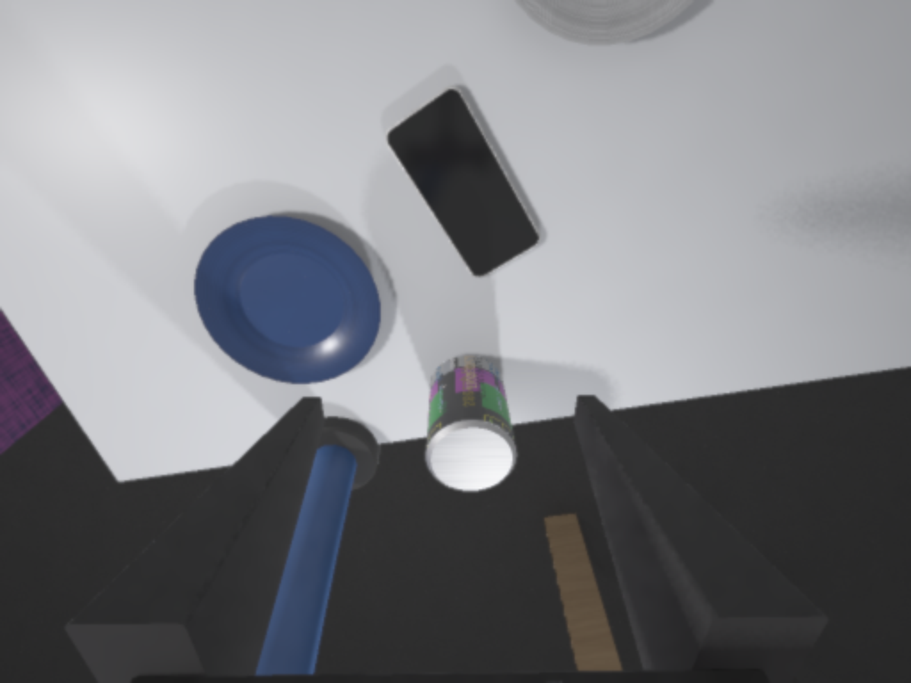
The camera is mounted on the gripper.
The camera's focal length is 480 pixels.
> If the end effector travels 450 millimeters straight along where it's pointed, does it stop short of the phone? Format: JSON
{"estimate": false}
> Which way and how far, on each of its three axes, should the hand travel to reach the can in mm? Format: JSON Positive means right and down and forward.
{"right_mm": 15, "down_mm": 136, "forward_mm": 166}
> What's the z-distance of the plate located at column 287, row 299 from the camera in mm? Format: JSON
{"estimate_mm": 436}
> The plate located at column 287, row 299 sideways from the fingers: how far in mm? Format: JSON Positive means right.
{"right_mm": -146}
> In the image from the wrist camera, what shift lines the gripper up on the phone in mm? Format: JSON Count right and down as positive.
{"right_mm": 12, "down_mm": -29}
